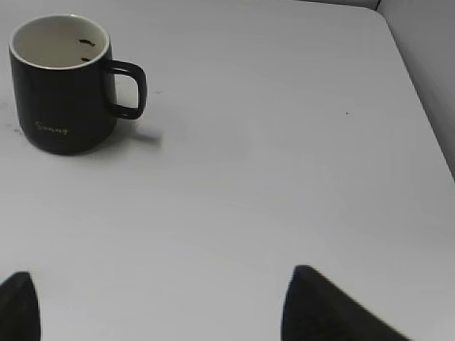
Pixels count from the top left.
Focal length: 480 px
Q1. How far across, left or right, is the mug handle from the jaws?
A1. Maybe 3.3 cm left.

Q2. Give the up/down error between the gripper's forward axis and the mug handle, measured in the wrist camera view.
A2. 1.8 cm up in the tool frame.

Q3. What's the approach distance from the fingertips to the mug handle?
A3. About 30.1 cm along the axis.

